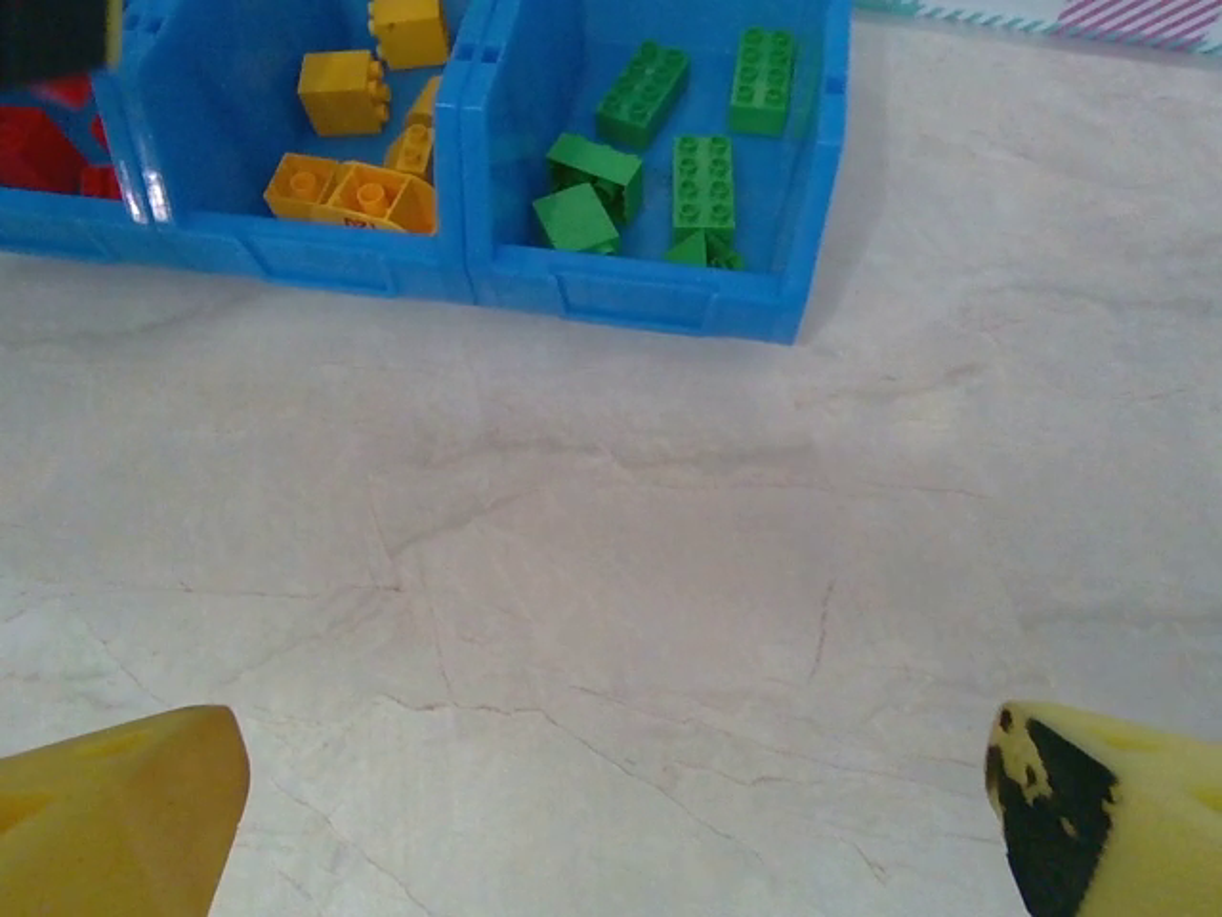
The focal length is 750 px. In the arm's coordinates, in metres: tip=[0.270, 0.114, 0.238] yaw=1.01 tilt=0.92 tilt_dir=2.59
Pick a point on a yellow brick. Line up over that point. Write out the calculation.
Yellow brick: at (340, 86)
Spot straight below the gripper: (617, 808)
Error right in the picture: about -0.150 m
Error up in the picture: about 0.364 m
Picture right, in the arm's axes = (cos(yaw), sin(yaw)) = (cos(1.01), sin(1.01)) = (0.532, 0.847)
Picture up, in the arm's axes = (-sin(yaw), cos(yaw)) = (-0.847, 0.532)
Move = error right * picture right + error up * picture up = -0.150 * (0.532, 0.847) + 0.364 * (-0.847, 0.532) = (-0.388, 0.067) m
New position = tip + move = (0.270, 0.114) + (-0.388, 0.067) = (-0.118, 0.181) m
Distance to move = sqrt((-0.388)^2 + 0.067^2) = 0.394 m
Lined up to begin with (within 0.02 m)? 0.394 >= 0.02, so no
